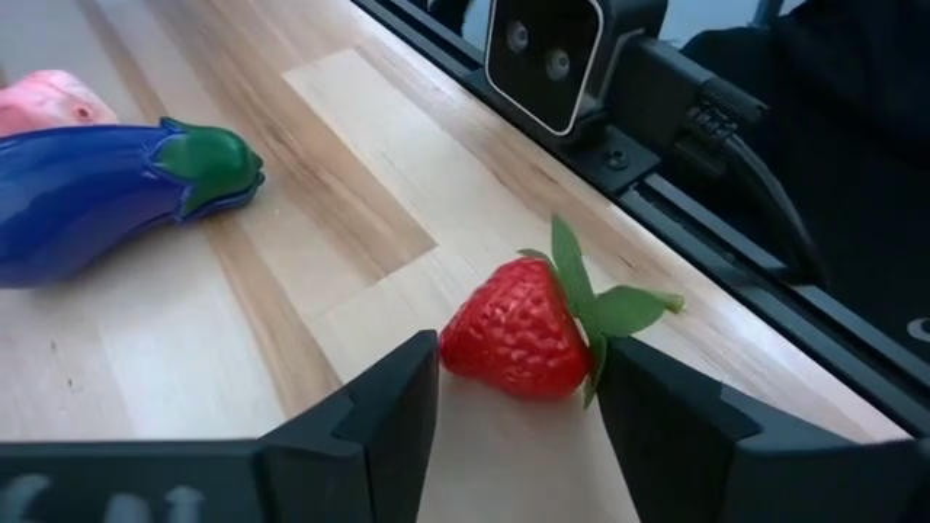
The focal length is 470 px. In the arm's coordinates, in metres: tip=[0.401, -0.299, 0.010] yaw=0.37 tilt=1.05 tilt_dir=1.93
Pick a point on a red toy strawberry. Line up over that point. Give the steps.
Red toy strawberry: pixel (512, 343)
Spot straight below the gripper: (513, 347)
Gap right in the picture ≈ -0.001 m
Gap up in the picture ≈ -0.002 m
Picture right, in the arm's axes = (cos(yaw), sin(yaw)) = (cos(0.37), sin(0.37)) = (0.932, 0.362)
Picture up, in the arm's axes = (-sin(yaw), cos(yaw)) = (-0.362, 0.932)
Move = gap right · picture right + gap up · picture up = -0.001 · (0.932, 0.362) + (-0.002) · (-0.362, 0.932) = (0.000, -0.002) m
Target = tip + move = (0.401, -0.299) + (0.000, -0.002) = (0.401, -0.301) m
Distance to move = √(0.000² + (-0.002)²) = 0.002 m
Already lined up (within 0.02 m)? 0.002 < 0.02, so yes
